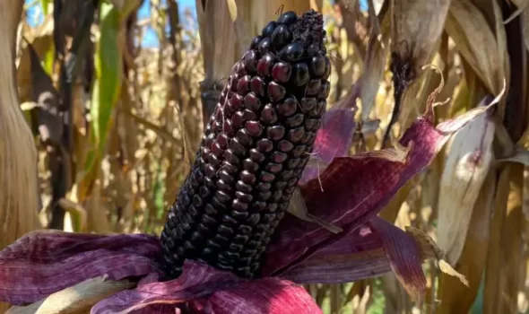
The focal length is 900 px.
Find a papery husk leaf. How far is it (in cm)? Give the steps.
Pixel: (358, 190)
Edge pixels: (263, 269), (481, 109)
Size in pixels = √((481 - 263)² + (269 - 109)²) = 270 px
Real size ≈ 16.0 cm
Distance = focal length · real size / size in pixels = 900 · 16.0 / 270 = 53.3 cm
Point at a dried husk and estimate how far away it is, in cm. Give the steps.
Pixel: (463, 183)
Edge pixels: (448, 260), (482, 115)
Size in pixels = √((482 - 448)² + (260 - 115)²) = 149 px
Real size ≈ 11.3 cm
Distance = focal length · real size / size in pixels = 900 · 11.3 / 149 = 68.3 cm
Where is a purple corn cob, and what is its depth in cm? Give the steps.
Pixel: (253, 151)
Edge pixels: (176, 276), (314, 11)
Size in pixels = √((314 - 176)² + (276 - 11)²) = 299 px
Real size ≈ 16.2 cm
Distance = focal length · real size / size in pixels = 900 · 16.2 / 299 = 48.8 cm
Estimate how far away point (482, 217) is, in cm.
71.4
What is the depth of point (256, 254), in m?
0.535
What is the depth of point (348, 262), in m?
0.550
